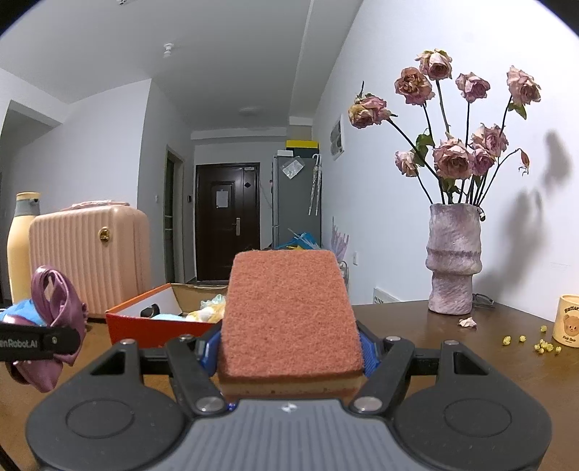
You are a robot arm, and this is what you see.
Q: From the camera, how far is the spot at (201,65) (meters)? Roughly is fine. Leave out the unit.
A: 2.2
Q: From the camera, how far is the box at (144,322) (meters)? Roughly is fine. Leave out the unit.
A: 0.3
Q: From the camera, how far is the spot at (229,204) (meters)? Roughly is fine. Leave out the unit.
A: 4.7
